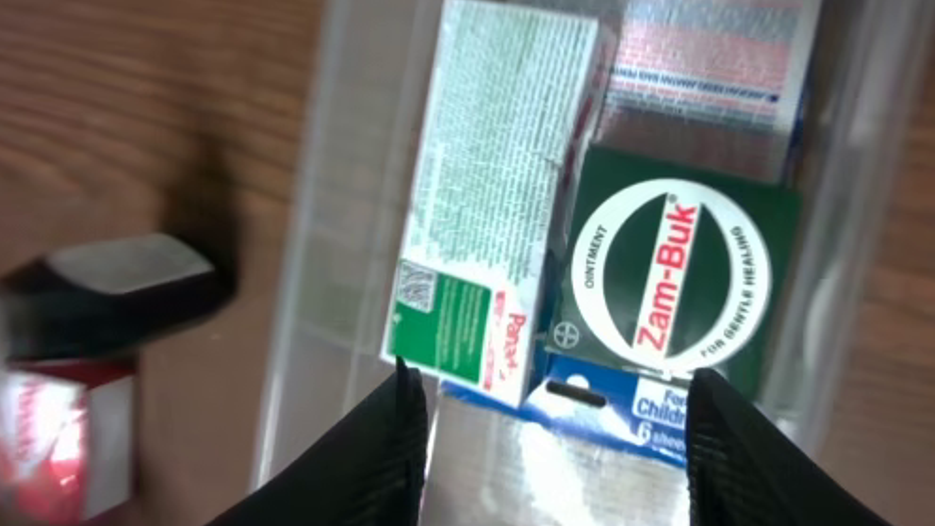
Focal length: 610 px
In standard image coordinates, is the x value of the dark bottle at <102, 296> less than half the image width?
yes

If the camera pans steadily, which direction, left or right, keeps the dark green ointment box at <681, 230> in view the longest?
right

